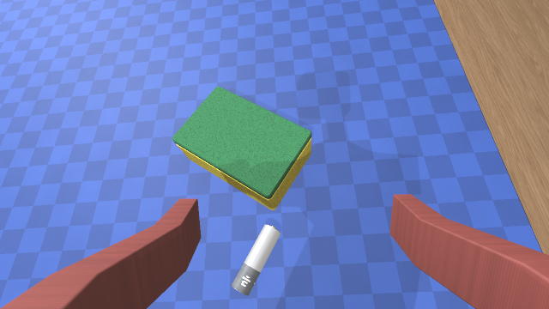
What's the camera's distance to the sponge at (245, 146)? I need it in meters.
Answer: about 0.222 metres
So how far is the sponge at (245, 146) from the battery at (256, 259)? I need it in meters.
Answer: about 0.085 metres
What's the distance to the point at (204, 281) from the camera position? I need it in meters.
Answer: about 0.218 metres
